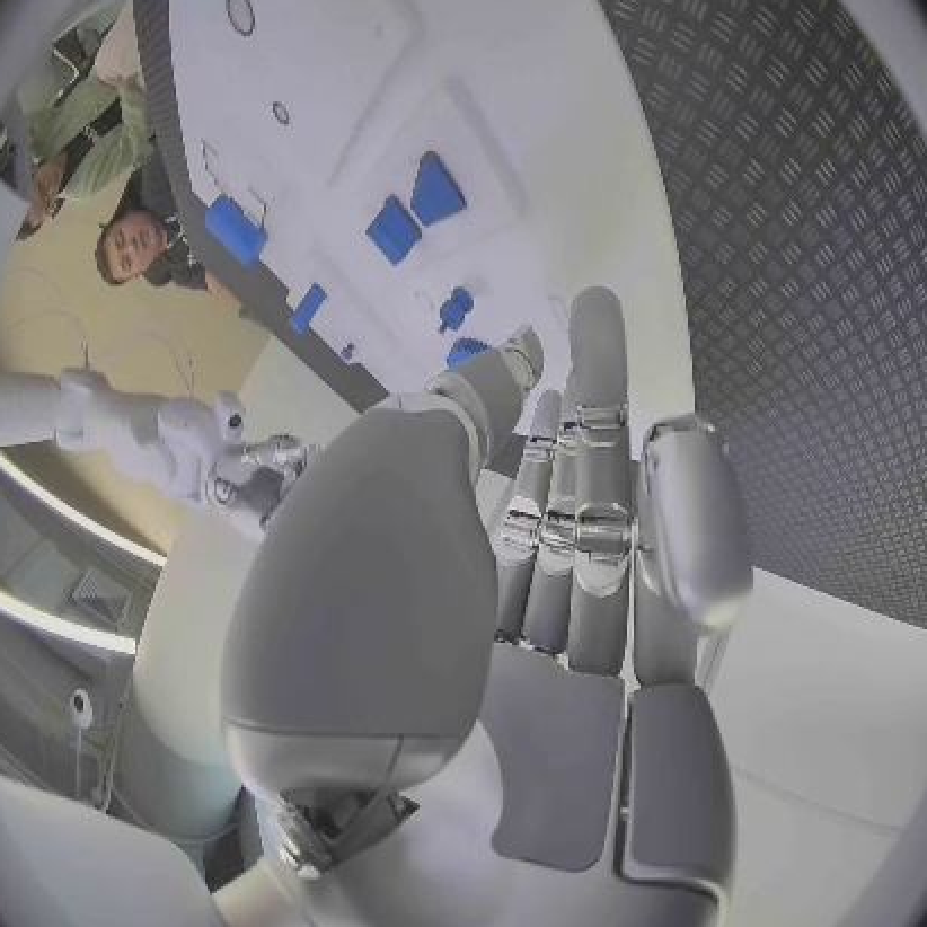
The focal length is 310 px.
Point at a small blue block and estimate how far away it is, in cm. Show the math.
Position in the image: (395, 231)
Opposite edges: (377, 215), (409, 247)
Apparent size = sqrt((409 - 377)^2 + (247 - 215)^2) = 45 px
Real size: about 2.0 cm
Depth = focal length * real size / apparent size = 310 * 2.0 / 45 = 13.8 cm
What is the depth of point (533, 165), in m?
0.091
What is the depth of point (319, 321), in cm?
31.5
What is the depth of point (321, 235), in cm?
19.4
